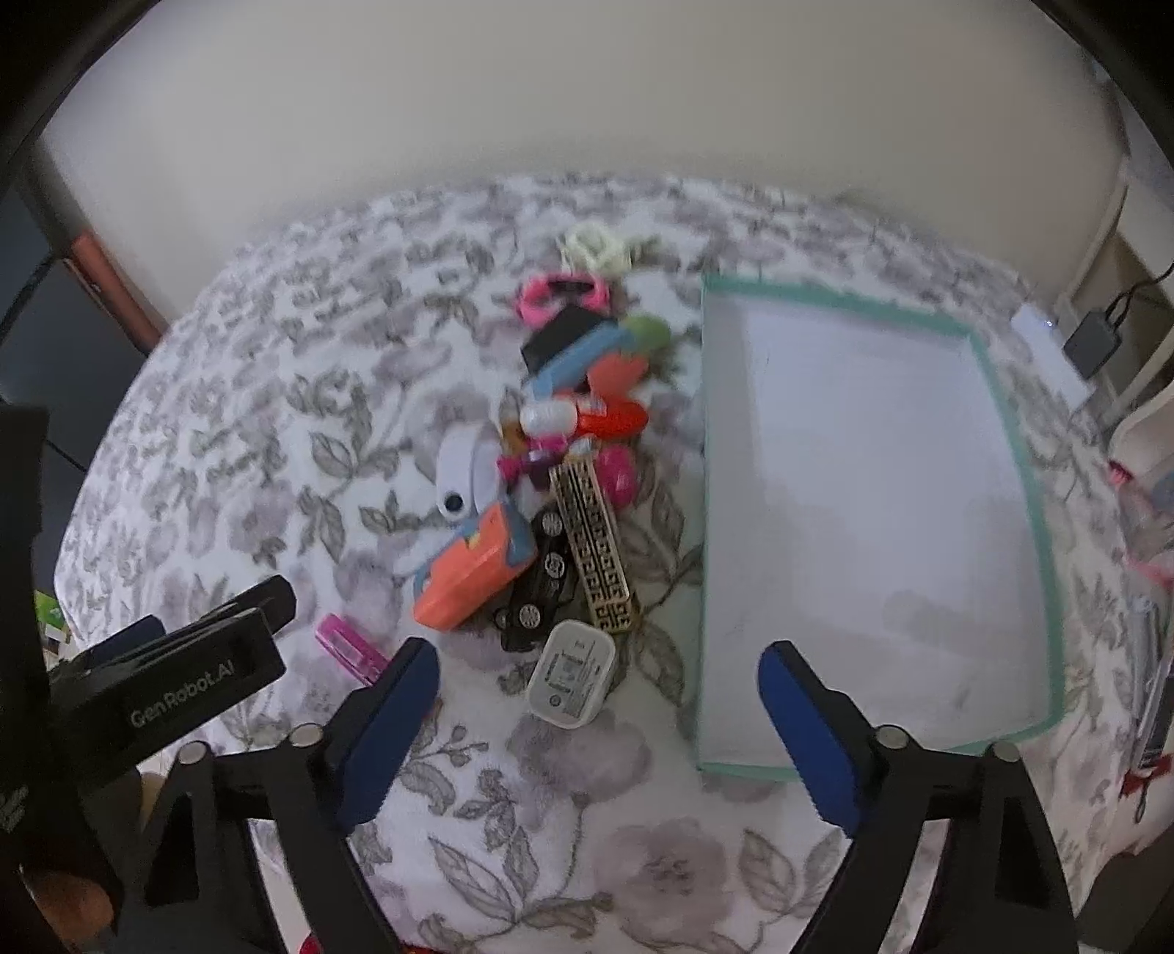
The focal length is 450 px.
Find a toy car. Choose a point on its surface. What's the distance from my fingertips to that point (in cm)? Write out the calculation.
Where the fingertips would meet: at (598, 641), depth ≈ 12.9 cm
Toy car: at (523, 621), depth ≈ 19.0 cm
Forward = object depth - fingertip depth = 19.0 - 12.9 = 6.1 cm
Right of the fingertips ≈ -3.2 cm
Down from the fingertips ≈ 0.8 cm
Total distance = √(forward² + right² + down²) = √(6.1² + (-3.2)² + 0.8²) = 6.9 cm
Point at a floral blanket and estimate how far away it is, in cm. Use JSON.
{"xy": [275, 439], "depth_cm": 29.4}
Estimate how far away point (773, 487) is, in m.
0.233
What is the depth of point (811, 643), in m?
0.199
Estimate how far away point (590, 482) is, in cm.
19.5
